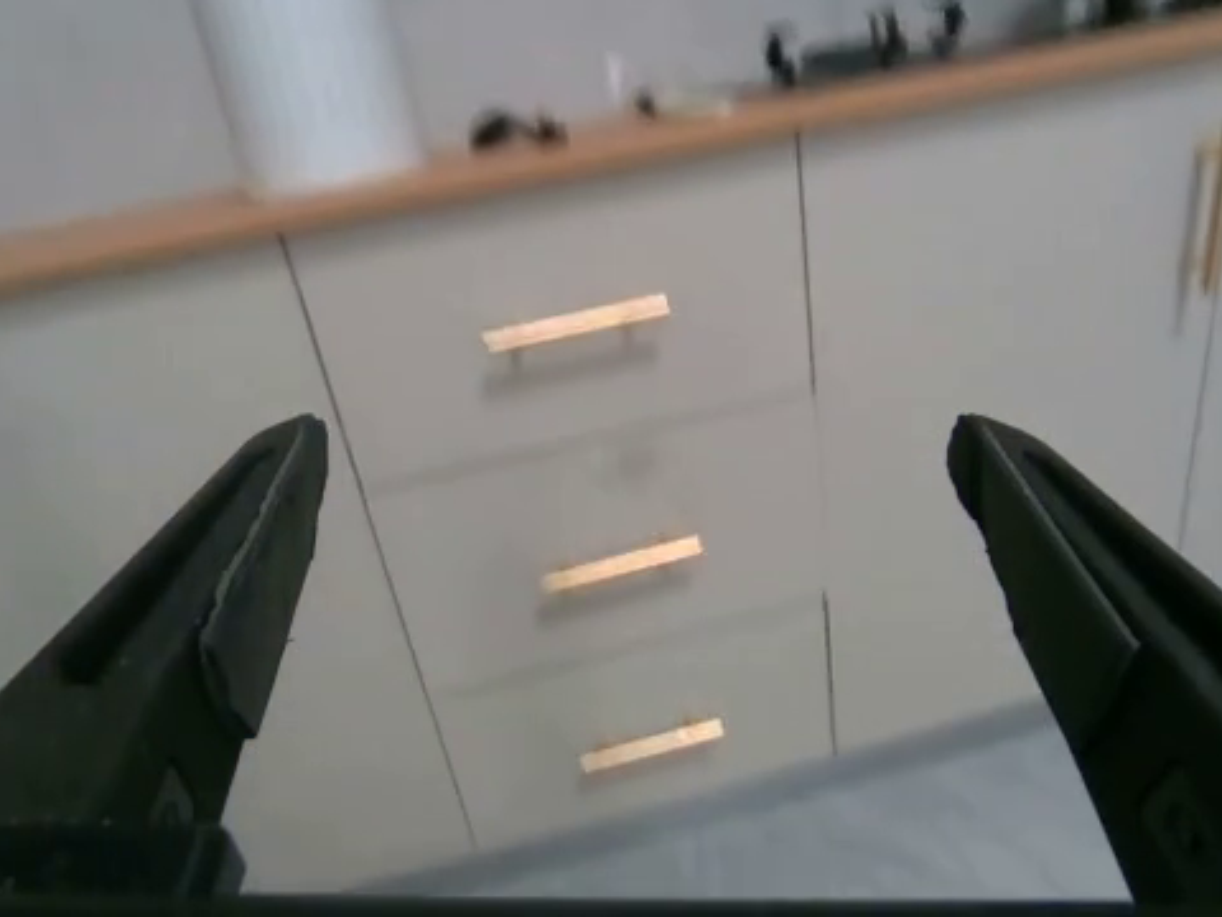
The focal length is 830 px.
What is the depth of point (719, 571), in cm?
85.4
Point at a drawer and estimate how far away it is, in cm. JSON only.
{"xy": [678, 233], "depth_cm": 70.2}
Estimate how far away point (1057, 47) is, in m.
0.763
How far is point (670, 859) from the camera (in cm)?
93.1
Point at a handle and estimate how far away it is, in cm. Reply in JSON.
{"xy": [640, 309], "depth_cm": 71.5}
